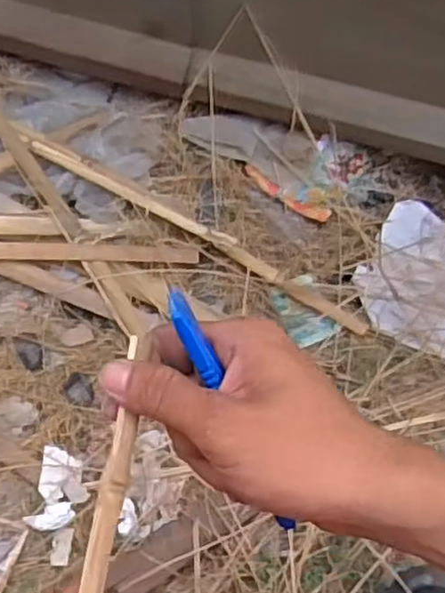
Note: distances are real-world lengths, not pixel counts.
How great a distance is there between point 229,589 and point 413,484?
21.09 inches

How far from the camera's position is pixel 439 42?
0.94 m

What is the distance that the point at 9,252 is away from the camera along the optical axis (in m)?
0.90

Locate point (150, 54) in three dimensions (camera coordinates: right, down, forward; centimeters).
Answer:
(-10.0, -31.6, 101.2)

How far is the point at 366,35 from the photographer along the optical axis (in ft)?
3.12

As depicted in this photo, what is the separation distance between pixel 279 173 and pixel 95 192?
0.26 meters

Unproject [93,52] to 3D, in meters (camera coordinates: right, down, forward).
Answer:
(-0.182, -0.329, 1.034)

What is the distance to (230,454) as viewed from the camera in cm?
26.6

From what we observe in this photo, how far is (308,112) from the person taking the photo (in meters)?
0.93

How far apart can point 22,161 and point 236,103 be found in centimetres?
29.8

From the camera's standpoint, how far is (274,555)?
2.461ft

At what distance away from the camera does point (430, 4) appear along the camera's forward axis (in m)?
0.91

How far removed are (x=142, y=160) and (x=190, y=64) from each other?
0.445ft

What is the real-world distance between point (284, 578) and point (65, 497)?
0.912 ft

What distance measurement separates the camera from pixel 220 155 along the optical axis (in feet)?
3.30

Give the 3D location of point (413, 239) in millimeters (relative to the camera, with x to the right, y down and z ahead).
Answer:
(255, -68, 980)

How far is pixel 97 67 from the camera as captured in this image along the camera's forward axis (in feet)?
3.49

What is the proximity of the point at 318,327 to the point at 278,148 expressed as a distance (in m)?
0.26
